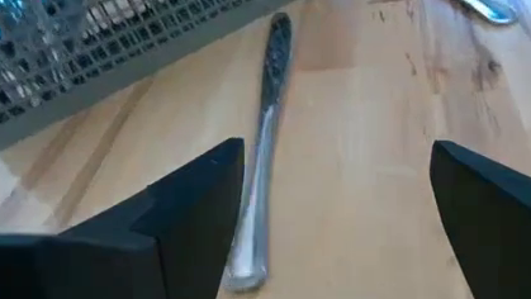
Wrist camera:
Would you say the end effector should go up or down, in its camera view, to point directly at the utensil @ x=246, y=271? down
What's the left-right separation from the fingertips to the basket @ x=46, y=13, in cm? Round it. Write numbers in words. left by nineteen centimetres
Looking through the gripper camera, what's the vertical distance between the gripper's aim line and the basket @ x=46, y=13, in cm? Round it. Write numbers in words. up by one centimetre
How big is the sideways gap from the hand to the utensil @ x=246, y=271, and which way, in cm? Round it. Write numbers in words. left by three centimetres
